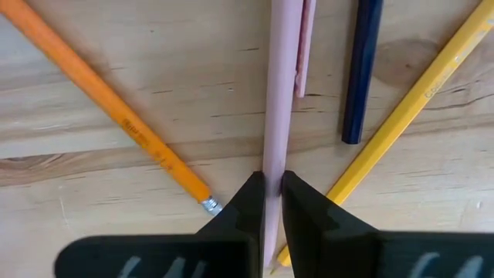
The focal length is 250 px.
**Question:** please estimate depth for the yellow pencil at 468,35
Give it in millimeters.
**Answer:** Approx. 77 millimetres.

**Question:** please estimate depth for the pale pink pen at 292,11
Give it in millimeters.
**Answer:** Approx. 73 millimetres.

**Question:** Checking alignment with the yellow pencil at 468,35: does the arm go left or right?
**Answer:** Right.

**Question:** wrist view, how much up or down to line the jaws with the yellow pencil at 468,35 (millimeters)?
**Answer:** Up 59 millimetres.

**Question:** Compute the x-y correction (tool frame, no approach) needed to point the gripper at the pale pink pen at 292,11. Give it in millimeters.
**Answer:** Right 1 millimetre, up 65 millimetres.

